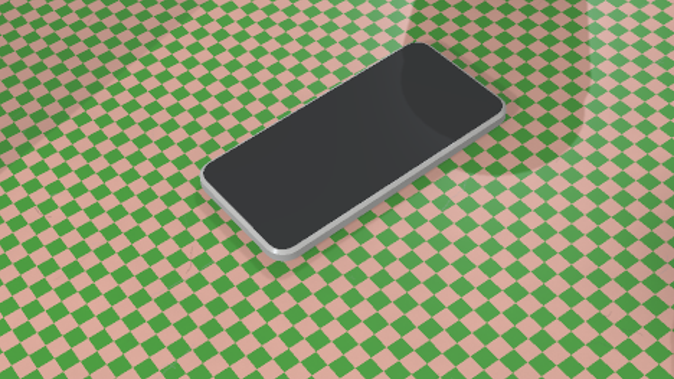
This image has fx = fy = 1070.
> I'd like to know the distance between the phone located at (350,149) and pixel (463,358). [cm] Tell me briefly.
Around 12.6 cm.
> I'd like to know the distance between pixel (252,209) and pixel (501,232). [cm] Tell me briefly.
About 11.8 cm.
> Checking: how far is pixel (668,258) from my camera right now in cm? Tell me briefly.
Estimated at 49.7 cm.
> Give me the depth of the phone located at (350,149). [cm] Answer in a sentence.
It's 53.6 cm away.
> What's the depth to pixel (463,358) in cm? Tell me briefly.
Looks like 46.6 cm.
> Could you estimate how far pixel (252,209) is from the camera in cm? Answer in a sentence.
The depth is 51.3 cm.
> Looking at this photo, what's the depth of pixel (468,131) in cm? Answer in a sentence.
It's about 54.1 cm away.
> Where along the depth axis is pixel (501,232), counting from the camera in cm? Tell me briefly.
51.0 cm.
